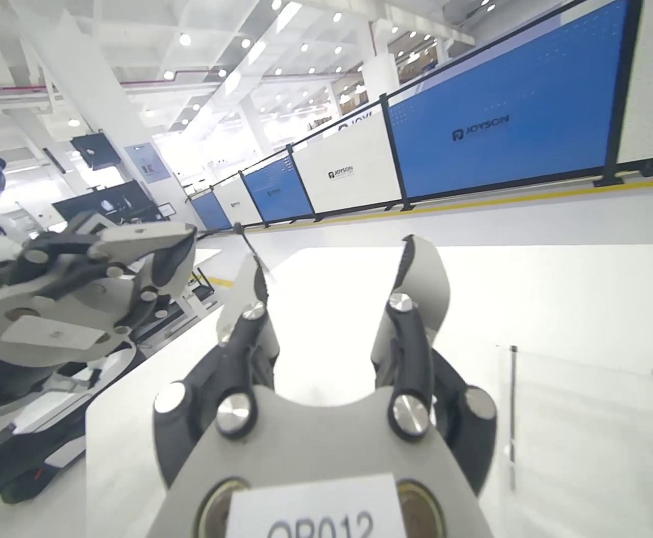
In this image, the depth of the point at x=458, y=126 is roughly 177.6 centimetres.
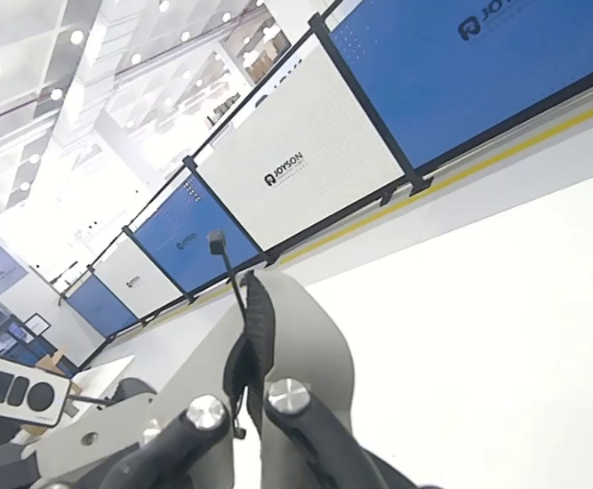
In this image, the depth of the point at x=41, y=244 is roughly 487.8 centimetres.
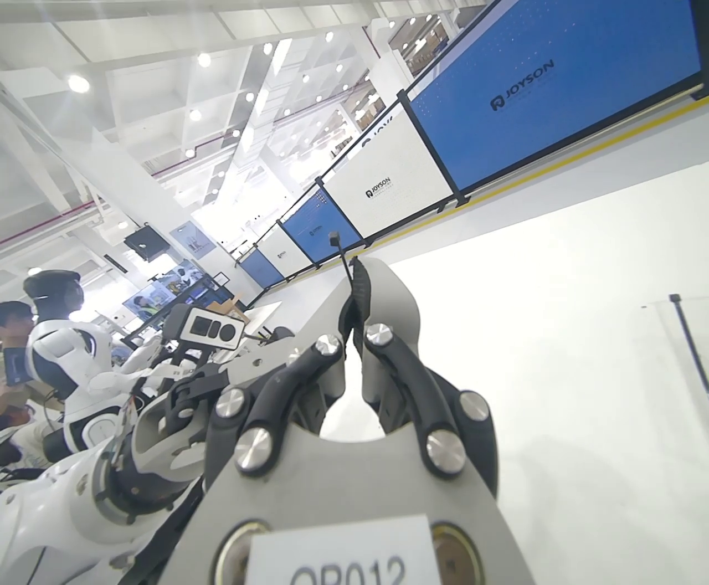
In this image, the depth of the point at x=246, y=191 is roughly 532.7 centimetres.
